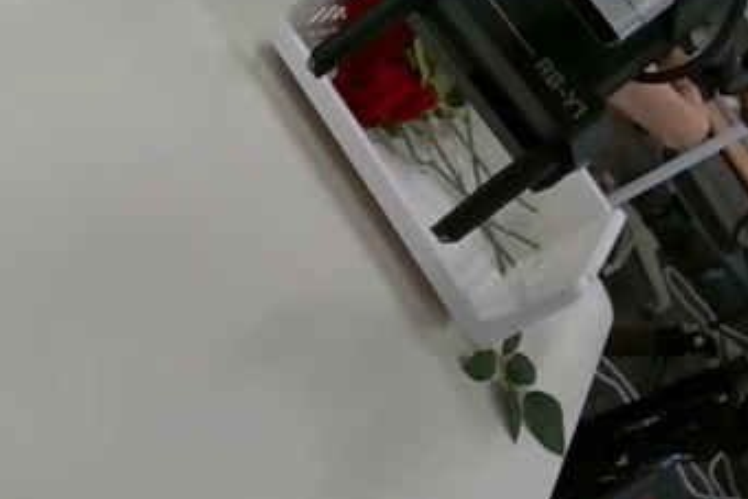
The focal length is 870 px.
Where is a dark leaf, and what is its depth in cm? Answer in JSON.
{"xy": [546, 418], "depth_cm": 79.3}
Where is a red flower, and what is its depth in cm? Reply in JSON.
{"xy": [383, 80], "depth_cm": 77.7}
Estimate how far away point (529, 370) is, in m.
0.82
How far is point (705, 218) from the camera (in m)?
3.58
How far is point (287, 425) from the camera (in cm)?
55.6
